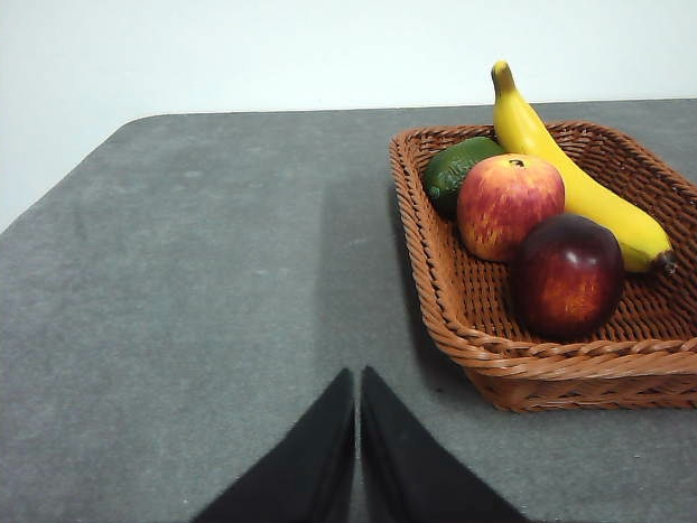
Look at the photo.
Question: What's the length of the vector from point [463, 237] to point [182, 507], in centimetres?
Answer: 23.9cm.

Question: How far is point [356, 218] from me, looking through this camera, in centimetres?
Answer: 44.2cm.

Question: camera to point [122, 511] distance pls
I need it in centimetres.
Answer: 22.4cm.

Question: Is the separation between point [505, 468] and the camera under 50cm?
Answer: Yes.

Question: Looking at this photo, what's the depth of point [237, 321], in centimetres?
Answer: 32.8cm.

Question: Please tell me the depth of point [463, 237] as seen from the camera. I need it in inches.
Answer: 14.1in.

